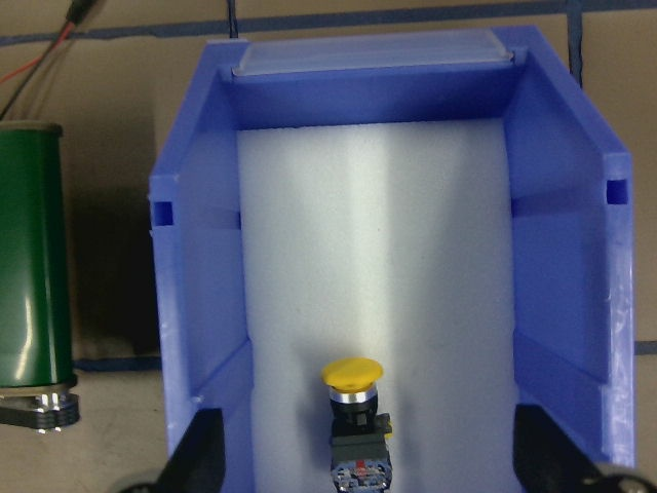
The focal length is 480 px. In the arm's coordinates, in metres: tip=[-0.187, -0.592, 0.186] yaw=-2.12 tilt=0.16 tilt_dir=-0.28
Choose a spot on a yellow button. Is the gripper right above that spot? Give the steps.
Yellow button: pixel (350, 375)
Spot straight below the gripper: (360, 345)
Error right in the picture ≈ -0.006 m
Error up in the picture ≈ -0.013 m
Picture right, in the arm's axes = (cos(yaw), sin(yaw)) = (cos(-2.12), sin(-2.12)) = (-0.522, -0.853)
Picture up, in the arm's axes = (-sin(yaw), cos(yaw)) = (0.853, -0.522)
Move = error right · picture right + error up · picture up = -0.006 · (-0.522, -0.853) + (-0.013) · (0.853, -0.522) = (-0.008, 0.012) m
Target = tip + move = (-0.187, -0.592) + (-0.008, 0.012) = (-0.195, -0.580) m
Length of the move = √((-0.008)² + 0.012²) = 0.014 m
Lined up (within 0.02 m)? 0.014 < 0.02, so yes
